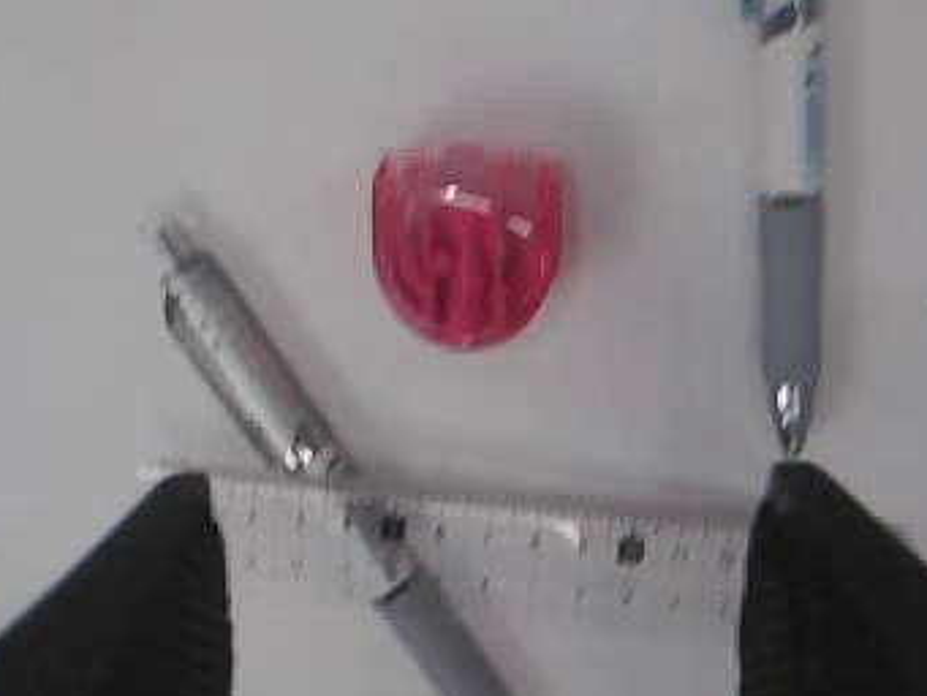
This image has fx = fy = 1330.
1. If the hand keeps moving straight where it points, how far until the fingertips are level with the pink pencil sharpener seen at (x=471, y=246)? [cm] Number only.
13.5
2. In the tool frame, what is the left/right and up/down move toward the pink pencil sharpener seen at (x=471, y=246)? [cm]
right 0.1, then down 3.8
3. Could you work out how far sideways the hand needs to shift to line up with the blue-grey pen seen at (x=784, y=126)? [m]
right 0.061
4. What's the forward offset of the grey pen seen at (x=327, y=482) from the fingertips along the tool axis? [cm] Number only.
13.7
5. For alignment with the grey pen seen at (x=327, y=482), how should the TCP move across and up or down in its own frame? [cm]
left 2.9, then down 9.4
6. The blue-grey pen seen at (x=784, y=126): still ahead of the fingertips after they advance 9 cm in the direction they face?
Yep
